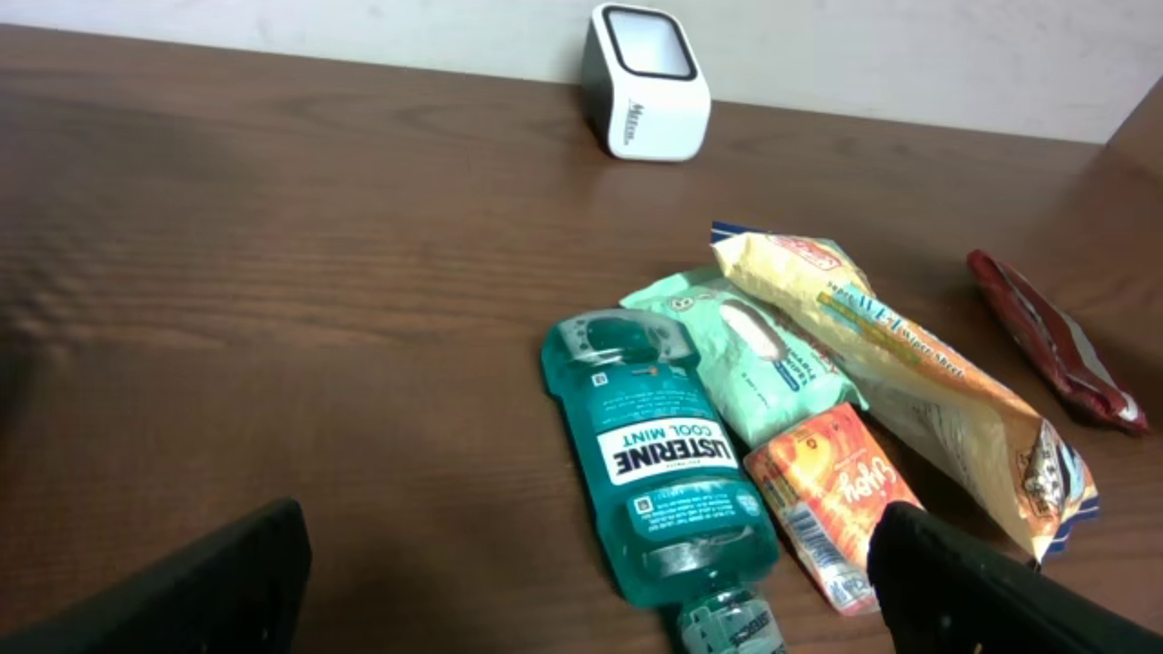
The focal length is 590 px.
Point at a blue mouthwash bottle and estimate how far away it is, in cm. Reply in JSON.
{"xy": [680, 516], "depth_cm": 21.3}
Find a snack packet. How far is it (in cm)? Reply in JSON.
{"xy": [954, 415], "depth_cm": 25.3}
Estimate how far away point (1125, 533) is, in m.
0.306
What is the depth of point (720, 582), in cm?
21.4
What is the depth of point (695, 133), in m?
0.490
